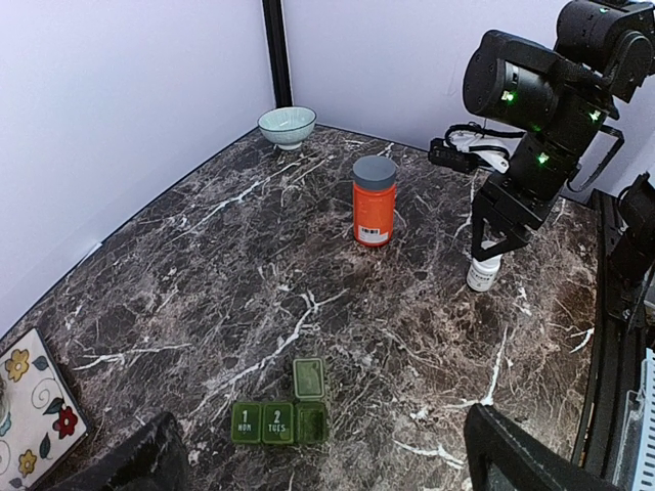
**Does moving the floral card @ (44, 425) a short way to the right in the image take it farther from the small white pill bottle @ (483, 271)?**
No.

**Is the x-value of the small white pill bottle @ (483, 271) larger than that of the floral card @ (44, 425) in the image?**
Yes.

